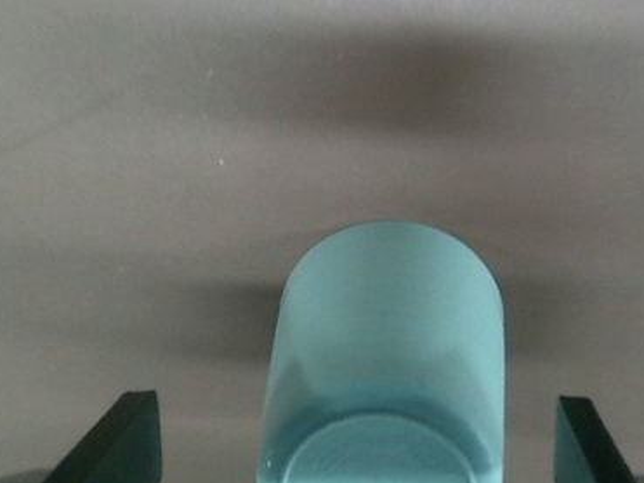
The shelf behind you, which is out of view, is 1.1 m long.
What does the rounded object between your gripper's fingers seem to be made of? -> It seems to be made of smooth plastic.
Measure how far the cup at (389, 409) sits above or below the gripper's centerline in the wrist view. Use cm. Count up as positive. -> 1.1
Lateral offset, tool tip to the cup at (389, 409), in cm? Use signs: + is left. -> -0.7
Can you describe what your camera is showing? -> A smooth teal object shaped like a cup or cylinder is seen up close against a plain greyish-brown surface, with dark gripper fingertips at the lower left and right.
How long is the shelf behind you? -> The shelf behind me is 1.1 m long.
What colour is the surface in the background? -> Greyish brown
